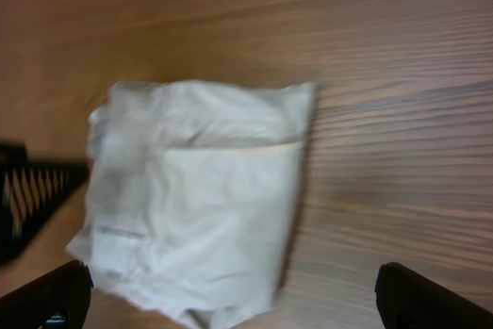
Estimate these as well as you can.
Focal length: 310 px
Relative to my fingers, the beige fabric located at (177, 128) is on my left.
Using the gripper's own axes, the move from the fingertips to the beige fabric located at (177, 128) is 2.2 inches left, 0.8 inches down and 8.7 inches forward.
